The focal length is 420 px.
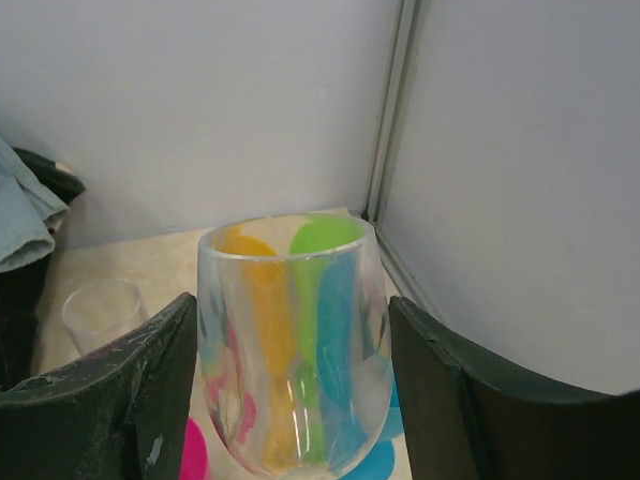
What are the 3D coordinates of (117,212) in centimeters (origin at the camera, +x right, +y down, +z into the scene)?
(-31.0, -4.2, 63.6)

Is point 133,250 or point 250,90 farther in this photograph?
point 133,250

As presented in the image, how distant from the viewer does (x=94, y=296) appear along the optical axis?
1.028 ft

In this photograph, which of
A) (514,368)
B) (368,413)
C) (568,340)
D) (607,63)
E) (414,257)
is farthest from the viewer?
(414,257)

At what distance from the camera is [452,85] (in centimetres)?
52.7

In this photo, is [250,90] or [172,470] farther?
[250,90]

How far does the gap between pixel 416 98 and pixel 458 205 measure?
17.3 centimetres

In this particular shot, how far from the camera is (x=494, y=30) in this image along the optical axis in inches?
17.57

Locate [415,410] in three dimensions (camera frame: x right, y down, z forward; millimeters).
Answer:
(25, 46, 111)

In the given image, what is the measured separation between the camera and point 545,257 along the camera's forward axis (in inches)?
17.06

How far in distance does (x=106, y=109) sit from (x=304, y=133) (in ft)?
0.91

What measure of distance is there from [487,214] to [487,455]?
0.47 metres

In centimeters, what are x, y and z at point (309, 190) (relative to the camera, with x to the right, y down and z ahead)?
(-1.9, -8.5, 72.3)

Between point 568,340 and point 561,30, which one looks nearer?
point 561,30

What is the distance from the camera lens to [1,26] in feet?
1.49

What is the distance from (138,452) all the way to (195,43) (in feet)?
1.78

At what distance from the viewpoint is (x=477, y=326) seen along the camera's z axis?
0.56 m

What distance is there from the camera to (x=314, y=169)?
0.70 metres

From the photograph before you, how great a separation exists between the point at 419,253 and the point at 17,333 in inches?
21.13

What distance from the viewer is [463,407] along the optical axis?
7.9 cm

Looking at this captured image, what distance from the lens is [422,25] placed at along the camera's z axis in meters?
0.56

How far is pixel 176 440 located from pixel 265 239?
0.08 metres

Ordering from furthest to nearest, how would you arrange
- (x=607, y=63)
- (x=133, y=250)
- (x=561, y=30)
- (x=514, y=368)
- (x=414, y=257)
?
(x=414, y=257) → (x=133, y=250) → (x=561, y=30) → (x=607, y=63) → (x=514, y=368)
